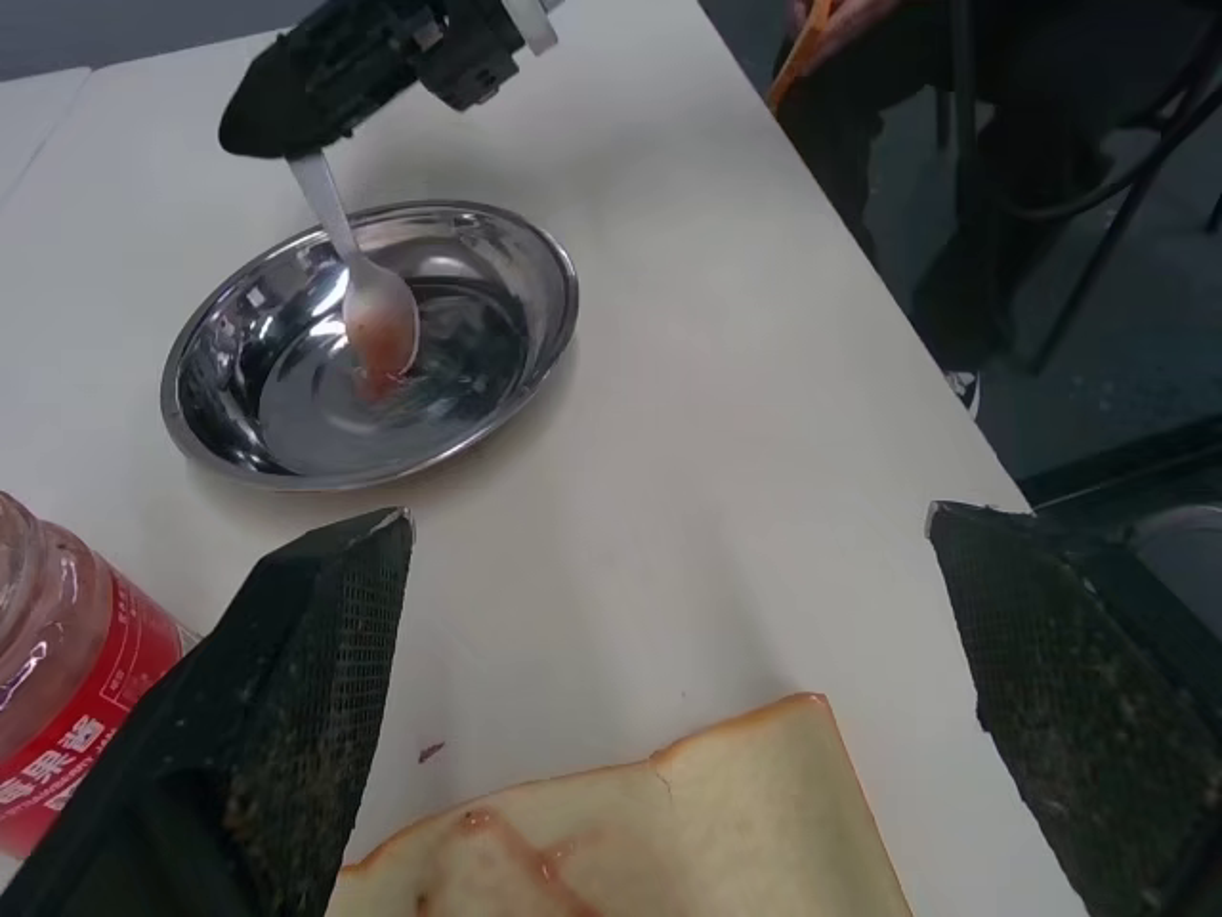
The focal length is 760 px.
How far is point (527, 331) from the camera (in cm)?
26.2
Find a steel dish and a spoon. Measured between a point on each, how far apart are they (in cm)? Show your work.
Steel dish: pixel (508, 256), depth ≈ 27.7 cm
Spoon: pixel (363, 289), depth ≈ 26.9 cm
Difference in the image plane ≈ 5.3 cm
Depth difference = 27.7 − 26.9 = 0.8 cm
Total distance = √(difference in the image plane² + depth difference²) = √(5.3² + 0.8²) = 5.4 cm
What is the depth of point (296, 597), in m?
0.069
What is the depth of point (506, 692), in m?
0.196
